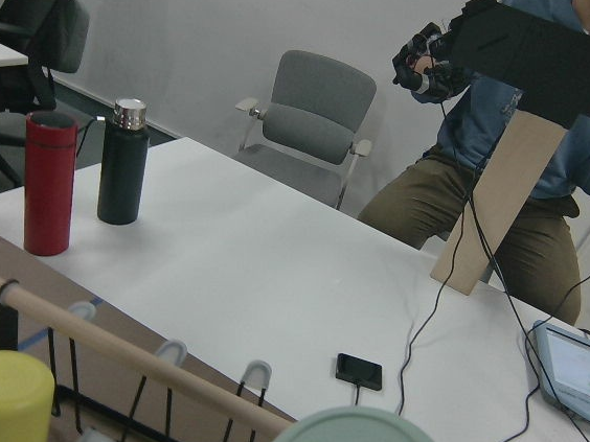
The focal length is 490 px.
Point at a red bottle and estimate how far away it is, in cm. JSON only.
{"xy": [50, 130], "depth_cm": 64.8}
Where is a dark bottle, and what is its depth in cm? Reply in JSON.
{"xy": [127, 136], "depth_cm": 79.6}
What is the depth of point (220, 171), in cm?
119.3
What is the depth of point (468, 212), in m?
0.999
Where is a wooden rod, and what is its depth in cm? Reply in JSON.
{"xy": [16, 297], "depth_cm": 32.4}
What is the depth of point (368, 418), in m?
0.175
